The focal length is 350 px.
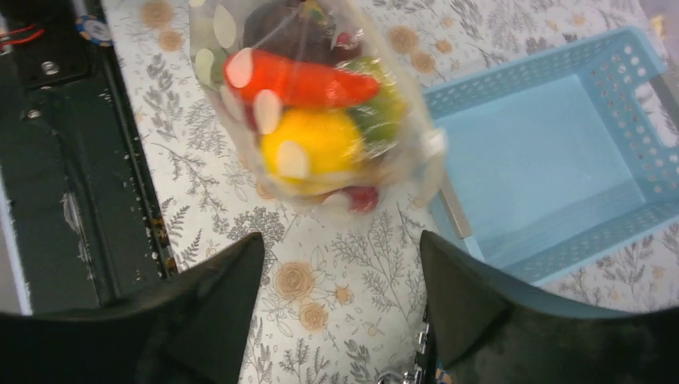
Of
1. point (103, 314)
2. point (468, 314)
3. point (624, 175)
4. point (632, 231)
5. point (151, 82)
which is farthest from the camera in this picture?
point (624, 175)

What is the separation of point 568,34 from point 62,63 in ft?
2.092

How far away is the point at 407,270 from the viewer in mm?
382

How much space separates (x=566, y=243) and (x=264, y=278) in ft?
1.124

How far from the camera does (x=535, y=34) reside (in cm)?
46.9

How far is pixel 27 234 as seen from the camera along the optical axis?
0.345 m

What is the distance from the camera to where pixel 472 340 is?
0.085m

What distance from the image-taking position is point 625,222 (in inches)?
15.20

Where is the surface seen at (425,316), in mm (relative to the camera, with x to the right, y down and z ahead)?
(85, 124, 355)

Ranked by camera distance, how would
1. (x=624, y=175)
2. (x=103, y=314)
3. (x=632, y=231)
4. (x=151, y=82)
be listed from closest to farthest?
(x=103, y=314) → (x=632, y=231) → (x=151, y=82) → (x=624, y=175)

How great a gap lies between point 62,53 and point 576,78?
63.1 cm

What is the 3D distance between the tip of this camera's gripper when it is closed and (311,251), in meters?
0.233

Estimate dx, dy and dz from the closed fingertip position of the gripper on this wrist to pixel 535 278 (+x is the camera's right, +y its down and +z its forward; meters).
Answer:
(0.179, 0.059, 0.169)

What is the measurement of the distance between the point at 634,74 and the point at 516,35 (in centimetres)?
14.5

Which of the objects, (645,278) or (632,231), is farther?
(645,278)

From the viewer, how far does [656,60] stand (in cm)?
37.6

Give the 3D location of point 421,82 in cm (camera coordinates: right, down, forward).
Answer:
(9.9, -14.2, 43.3)

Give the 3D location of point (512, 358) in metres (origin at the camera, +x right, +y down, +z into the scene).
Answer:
(0.032, 0.031, 0.065)

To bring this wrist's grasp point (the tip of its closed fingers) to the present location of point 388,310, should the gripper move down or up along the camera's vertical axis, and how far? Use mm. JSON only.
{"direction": "down", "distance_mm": 104}

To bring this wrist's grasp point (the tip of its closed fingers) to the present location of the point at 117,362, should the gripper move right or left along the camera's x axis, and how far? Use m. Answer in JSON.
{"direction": "left", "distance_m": 0.035}

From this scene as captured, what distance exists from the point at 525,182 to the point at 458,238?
0.530 feet

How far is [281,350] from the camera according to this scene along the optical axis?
352 mm

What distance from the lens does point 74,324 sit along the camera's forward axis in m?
0.044

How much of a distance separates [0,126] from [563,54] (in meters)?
0.612

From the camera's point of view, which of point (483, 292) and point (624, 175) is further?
point (624, 175)

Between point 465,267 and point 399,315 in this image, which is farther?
point 399,315

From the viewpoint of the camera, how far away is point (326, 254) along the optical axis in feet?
1.237
